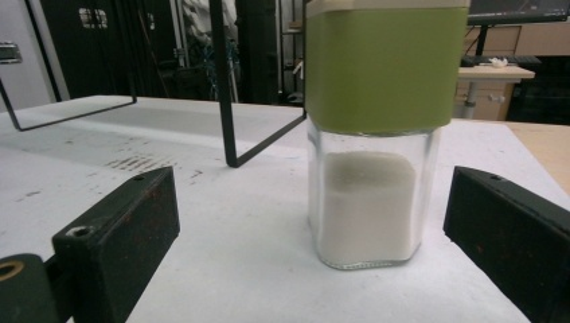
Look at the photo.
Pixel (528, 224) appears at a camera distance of 67 mm.
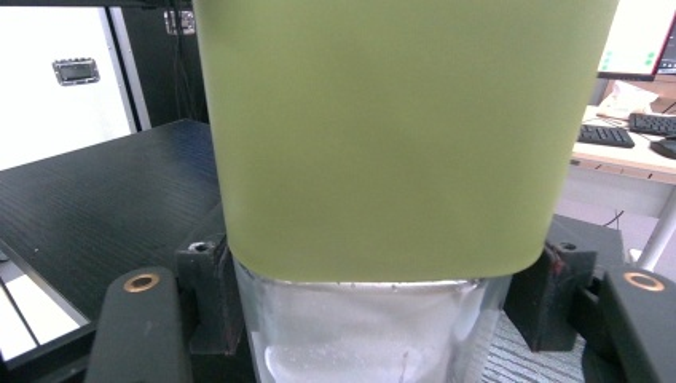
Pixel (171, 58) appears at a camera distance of 1794 mm.
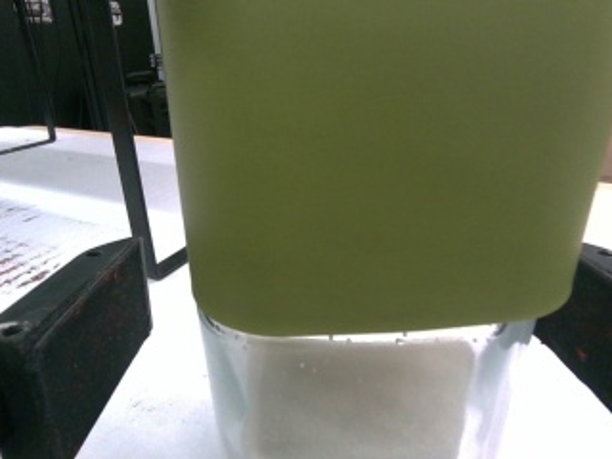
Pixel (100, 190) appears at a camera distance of 340 mm.
